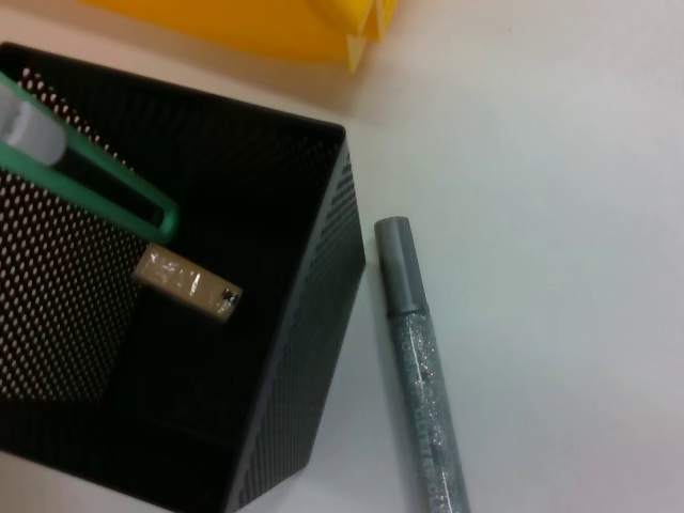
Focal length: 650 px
In this photo, of the glue pen at (420, 363) and the green-and-white art knife at (86, 170), the one closer to the camera is the green-and-white art knife.
Comparing how far the small tan eraser at (188, 284) and the spot at (87, 51) are from the camera, the farther is the spot at (87, 51).
The straight-line distance between the glue pen at (420, 363) and the green-and-white art knife at (86, 170) is 113 millimeters.
In the real scene, the spot at (92, 271) and the small tan eraser at (188, 284) are separated by 29 millimeters, point to point.
The depth of the spot at (603, 370) is 206 millimeters.
The spot at (193, 337) has a depth from the camera of 218 millimeters.
Looking through the camera, the spot at (92, 271) is about 199 millimeters away.
